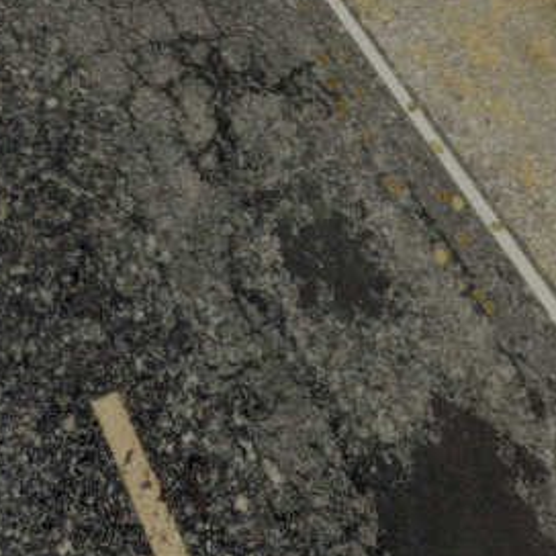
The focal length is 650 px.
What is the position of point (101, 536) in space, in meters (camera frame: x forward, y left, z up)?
(4.12, 1.06, -1.50)

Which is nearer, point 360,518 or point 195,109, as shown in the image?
point 360,518

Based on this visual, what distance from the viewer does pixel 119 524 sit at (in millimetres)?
4173

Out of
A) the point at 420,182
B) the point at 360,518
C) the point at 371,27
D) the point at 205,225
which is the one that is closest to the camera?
the point at 360,518

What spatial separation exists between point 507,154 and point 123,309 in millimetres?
4115

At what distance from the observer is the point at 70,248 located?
470 cm

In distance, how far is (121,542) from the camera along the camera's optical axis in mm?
4141

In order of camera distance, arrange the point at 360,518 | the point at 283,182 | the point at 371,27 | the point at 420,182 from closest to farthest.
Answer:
the point at 360,518
the point at 283,182
the point at 420,182
the point at 371,27

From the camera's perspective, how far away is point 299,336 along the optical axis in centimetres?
492

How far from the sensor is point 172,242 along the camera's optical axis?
4.93 meters

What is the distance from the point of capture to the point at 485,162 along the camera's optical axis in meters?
6.32

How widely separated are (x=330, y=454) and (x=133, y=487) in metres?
1.31

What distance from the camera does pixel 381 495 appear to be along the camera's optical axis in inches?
183

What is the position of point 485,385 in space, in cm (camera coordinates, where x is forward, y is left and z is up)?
(521, -158, -78)

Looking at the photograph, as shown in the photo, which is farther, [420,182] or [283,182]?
[420,182]

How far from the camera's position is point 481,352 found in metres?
5.31

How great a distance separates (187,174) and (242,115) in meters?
0.82

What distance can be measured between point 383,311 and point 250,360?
1156 millimetres

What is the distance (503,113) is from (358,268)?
106 inches

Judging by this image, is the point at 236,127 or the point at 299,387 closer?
the point at 299,387

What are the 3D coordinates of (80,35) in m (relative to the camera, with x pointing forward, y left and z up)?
(5.42, 1.72, 2.12)

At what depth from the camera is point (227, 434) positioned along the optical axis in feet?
14.9

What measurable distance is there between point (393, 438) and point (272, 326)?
115 cm
